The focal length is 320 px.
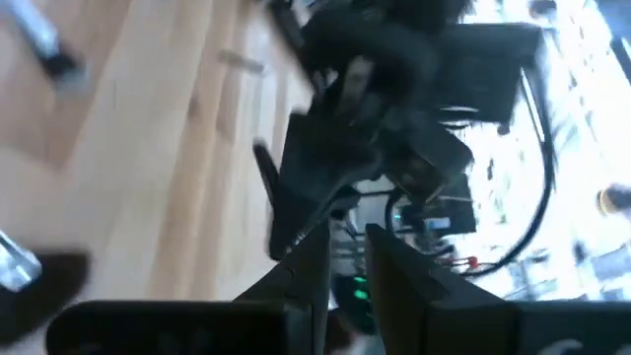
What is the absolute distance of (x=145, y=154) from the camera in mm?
265

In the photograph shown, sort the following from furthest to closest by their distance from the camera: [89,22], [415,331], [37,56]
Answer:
[89,22] > [37,56] > [415,331]

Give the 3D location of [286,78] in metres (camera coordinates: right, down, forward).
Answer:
(-0.054, -0.182, 0.577)

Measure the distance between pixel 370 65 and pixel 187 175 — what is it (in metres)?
0.225

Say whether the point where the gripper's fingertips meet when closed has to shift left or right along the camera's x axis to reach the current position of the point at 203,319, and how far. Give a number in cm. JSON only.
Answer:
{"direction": "left", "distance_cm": 2.3}

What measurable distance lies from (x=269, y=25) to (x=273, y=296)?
55.5 cm

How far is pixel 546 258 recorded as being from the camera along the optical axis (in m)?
3.179

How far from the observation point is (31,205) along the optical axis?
0.183 metres

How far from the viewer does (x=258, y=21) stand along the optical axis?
49.9cm

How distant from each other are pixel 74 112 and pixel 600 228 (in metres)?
4.066

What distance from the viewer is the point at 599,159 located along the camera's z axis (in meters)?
3.087

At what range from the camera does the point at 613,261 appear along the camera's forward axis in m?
2.981

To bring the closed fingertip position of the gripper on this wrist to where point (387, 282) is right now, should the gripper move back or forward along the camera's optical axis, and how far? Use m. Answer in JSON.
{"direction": "back", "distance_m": 0.028}

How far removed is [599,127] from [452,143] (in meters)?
3.985

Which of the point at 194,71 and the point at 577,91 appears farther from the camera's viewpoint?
the point at 577,91

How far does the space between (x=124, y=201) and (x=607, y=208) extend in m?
4.056

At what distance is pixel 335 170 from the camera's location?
16.4 centimetres

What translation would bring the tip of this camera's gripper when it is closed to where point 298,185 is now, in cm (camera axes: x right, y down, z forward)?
(-2.0, -1.5, 5.0)

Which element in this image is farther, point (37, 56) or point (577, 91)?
point (577, 91)

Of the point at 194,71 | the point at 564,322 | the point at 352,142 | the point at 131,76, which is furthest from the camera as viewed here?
the point at 194,71

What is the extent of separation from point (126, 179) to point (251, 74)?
0.266 metres

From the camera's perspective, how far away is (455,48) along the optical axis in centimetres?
19.9

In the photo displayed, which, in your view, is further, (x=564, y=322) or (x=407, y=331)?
(x=407, y=331)

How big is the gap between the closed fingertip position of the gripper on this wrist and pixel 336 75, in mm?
86

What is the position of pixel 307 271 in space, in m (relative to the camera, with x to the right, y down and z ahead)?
(-0.002, 0.020, 0.071)

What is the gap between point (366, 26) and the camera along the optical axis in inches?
5.39

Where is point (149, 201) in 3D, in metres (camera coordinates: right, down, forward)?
(-0.137, 0.018, 0.262)
